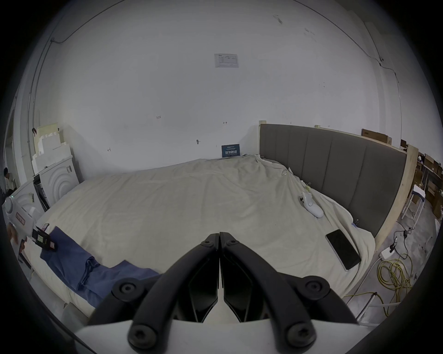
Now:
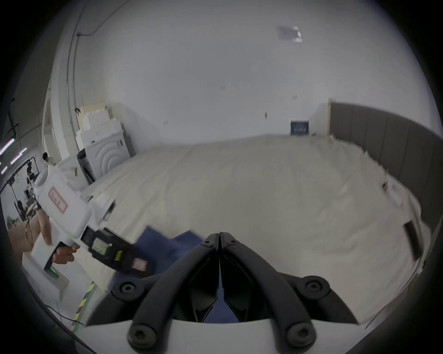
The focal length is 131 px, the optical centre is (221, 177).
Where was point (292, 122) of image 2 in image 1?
[223, 146]
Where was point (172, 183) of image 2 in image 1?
[108, 213]
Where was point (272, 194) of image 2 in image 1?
[178, 220]
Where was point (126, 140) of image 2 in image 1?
[75, 166]
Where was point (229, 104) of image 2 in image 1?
[164, 132]
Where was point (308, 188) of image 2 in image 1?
[212, 213]
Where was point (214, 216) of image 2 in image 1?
[133, 240]
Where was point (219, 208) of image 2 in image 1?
[137, 234]
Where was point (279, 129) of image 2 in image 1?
[210, 153]
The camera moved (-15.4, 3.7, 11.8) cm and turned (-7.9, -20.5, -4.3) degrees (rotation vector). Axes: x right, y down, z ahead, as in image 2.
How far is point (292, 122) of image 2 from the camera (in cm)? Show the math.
Same point in image 1: (223, 146)
Lens distortion: too large to triangulate
Depth ≈ 97.5 cm
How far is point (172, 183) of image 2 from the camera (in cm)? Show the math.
Same point in image 1: (108, 213)
Lens distortion: too large to triangulate
Depth ≈ 54.1 cm
